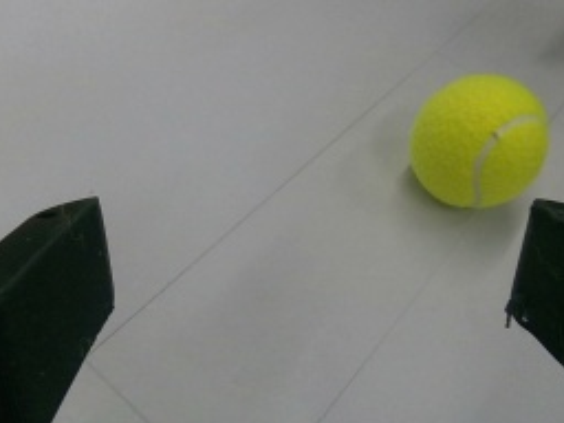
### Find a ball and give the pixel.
(479, 137)

